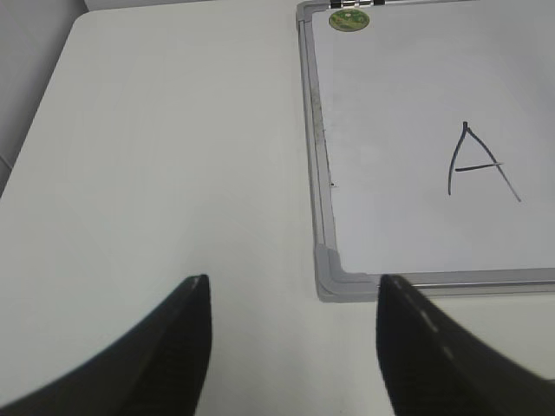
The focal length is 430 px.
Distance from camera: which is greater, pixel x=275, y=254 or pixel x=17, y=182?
pixel x=17, y=182
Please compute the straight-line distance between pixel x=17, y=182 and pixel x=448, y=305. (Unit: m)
0.425
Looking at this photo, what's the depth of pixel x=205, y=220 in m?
0.398
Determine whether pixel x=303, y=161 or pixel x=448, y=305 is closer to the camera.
pixel x=448, y=305
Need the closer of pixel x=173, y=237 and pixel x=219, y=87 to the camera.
pixel x=173, y=237
